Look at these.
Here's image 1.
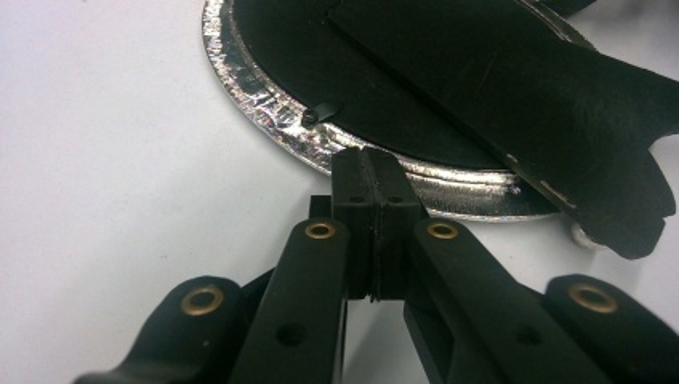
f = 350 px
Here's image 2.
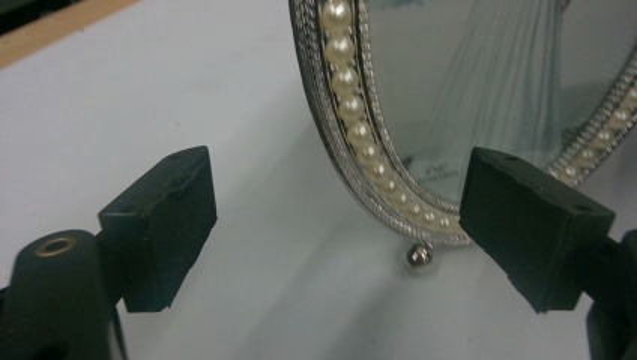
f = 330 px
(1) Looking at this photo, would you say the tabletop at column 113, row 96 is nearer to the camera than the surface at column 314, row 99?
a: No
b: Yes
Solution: a
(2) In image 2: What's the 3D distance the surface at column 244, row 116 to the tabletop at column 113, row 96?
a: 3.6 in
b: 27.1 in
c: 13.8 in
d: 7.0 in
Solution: a
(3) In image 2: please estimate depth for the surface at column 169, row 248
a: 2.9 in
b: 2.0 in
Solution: a
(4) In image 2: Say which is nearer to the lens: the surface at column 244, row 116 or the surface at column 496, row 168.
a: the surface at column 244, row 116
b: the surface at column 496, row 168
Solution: b
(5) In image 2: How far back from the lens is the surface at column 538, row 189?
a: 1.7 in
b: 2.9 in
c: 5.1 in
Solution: b
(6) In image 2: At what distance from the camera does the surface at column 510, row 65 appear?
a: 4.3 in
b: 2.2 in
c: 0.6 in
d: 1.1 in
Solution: a
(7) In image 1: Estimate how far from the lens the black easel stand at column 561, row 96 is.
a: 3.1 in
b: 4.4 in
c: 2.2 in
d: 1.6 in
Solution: b
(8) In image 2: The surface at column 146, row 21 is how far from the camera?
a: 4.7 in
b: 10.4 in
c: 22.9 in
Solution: b
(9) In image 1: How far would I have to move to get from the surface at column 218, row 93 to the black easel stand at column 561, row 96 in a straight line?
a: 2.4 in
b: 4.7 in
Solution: b
